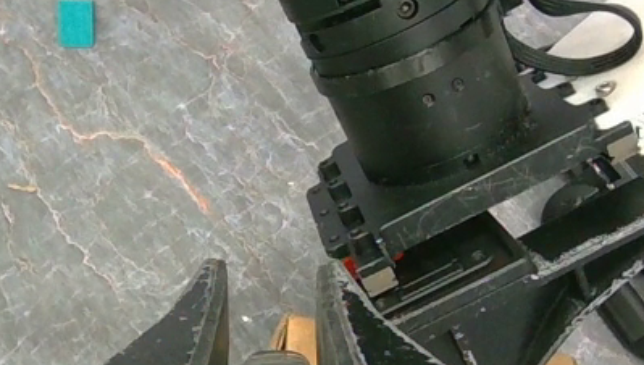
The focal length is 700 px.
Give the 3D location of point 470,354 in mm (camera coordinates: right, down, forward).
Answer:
(45, 52, 213)

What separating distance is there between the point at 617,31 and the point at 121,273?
322 mm

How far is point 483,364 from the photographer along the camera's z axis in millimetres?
218

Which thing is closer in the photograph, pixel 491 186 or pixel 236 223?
pixel 491 186

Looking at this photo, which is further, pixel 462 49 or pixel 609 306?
pixel 609 306

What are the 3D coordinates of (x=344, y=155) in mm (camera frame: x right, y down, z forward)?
(8, -9, 253)

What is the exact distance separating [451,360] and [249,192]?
11.52 inches

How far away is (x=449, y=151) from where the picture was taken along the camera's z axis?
20.2 centimetres

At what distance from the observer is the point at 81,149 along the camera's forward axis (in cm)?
47.6

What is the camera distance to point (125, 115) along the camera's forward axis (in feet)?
1.631

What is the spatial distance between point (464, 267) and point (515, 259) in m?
0.015

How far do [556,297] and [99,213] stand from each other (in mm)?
327

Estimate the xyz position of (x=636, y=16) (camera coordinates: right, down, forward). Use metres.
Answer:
(0.099, -0.052, 0.226)

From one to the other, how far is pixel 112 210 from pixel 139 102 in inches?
3.61

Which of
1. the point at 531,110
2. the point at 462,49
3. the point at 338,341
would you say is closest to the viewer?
the point at 338,341

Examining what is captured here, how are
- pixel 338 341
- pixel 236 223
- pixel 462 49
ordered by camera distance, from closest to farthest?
pixel 338 341, pixel 462 49, pixel 236 223

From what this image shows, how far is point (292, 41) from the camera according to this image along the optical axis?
22.35 inches

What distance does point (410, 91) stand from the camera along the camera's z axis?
195 millimetres

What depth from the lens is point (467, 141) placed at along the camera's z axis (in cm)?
20.2

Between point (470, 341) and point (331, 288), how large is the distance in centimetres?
10.0

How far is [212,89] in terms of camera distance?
1.727 feet

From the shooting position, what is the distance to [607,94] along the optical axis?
211 mm

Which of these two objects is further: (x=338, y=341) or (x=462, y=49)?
(x=462, y=49)
